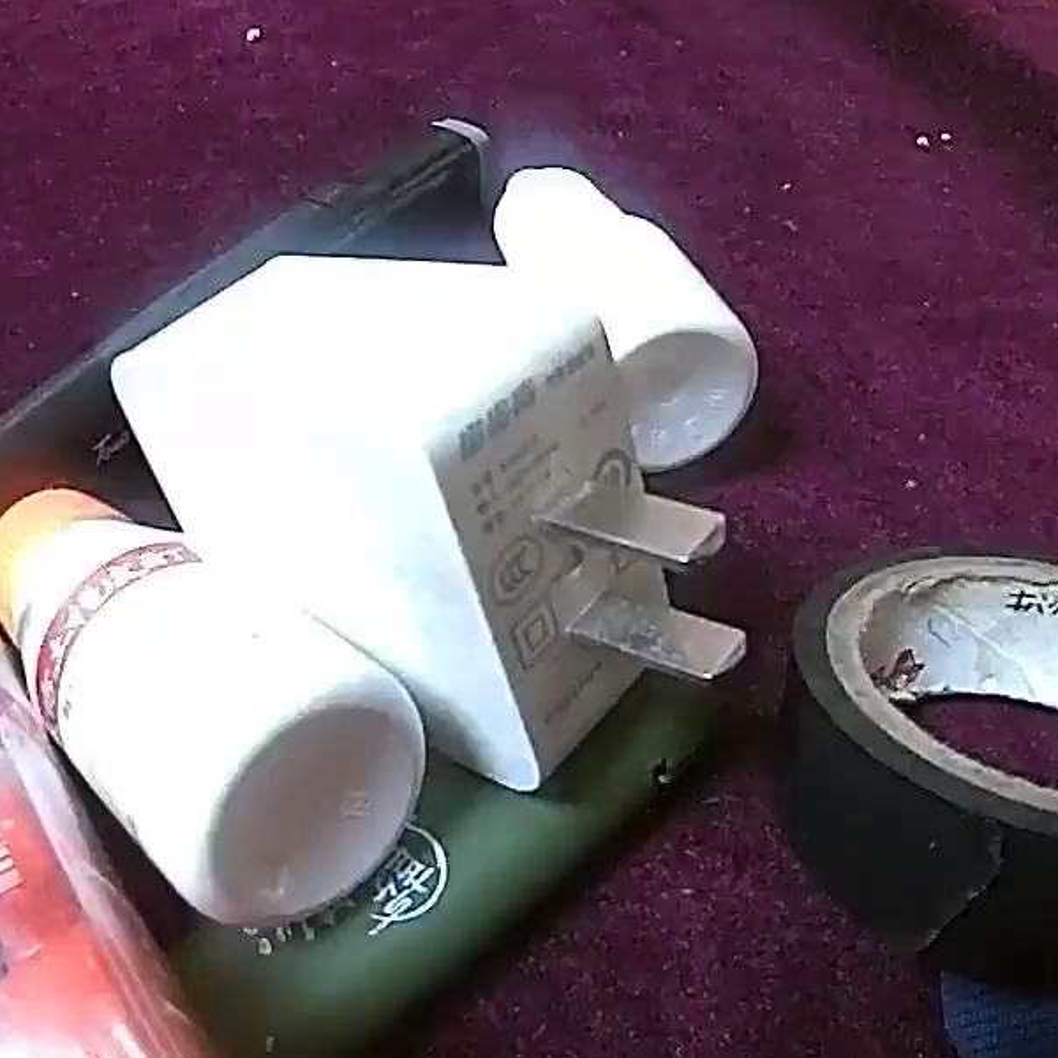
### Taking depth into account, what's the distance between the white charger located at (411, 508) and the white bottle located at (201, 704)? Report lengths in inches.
1.0

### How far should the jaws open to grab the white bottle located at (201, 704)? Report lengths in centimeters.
2.5

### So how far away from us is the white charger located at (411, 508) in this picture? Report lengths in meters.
0.087

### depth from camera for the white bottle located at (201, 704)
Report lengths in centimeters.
9.0

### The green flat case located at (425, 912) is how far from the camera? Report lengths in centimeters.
10.4

